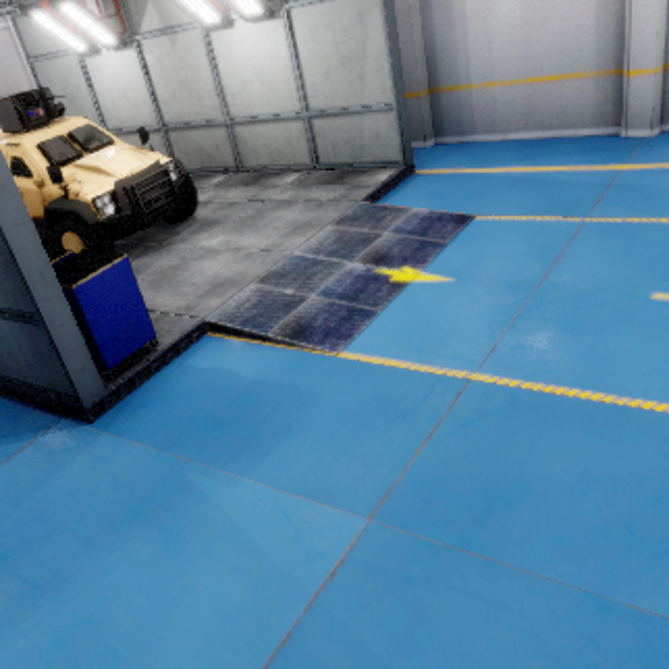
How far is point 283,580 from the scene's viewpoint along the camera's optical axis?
477cm

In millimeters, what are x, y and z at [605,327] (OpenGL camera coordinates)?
(2690, 58, -6910)

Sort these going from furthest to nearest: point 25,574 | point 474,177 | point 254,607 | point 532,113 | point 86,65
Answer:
point 86,65 > point 532,113 > point 474,177 > point 25,574 > point 254,607

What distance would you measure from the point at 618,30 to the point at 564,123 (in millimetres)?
1676

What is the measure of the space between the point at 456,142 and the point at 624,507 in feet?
33.6

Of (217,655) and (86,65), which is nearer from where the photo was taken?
(217,655)

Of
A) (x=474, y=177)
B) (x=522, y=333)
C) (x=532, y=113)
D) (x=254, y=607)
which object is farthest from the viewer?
(x=532, y=113)

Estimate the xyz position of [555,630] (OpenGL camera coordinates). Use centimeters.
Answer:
(133, -181, -410)

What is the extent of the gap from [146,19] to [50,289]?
949 centimetres

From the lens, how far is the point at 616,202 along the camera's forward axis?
377 inches

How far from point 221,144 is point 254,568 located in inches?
445

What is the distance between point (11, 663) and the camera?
4.50 metres

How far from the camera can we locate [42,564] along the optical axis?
5.32 m

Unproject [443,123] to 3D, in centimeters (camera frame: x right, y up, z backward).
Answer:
(212, 419, -1368)

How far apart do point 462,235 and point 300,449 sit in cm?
479

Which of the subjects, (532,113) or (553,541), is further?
(532,113)

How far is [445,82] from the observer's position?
13.2 meters

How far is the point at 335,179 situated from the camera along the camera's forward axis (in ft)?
40.9

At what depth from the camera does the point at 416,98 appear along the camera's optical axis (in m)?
13.5

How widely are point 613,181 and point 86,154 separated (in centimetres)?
840

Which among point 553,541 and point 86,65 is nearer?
point 553,541

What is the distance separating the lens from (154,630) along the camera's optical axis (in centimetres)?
456

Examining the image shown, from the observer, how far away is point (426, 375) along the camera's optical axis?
6.74 m
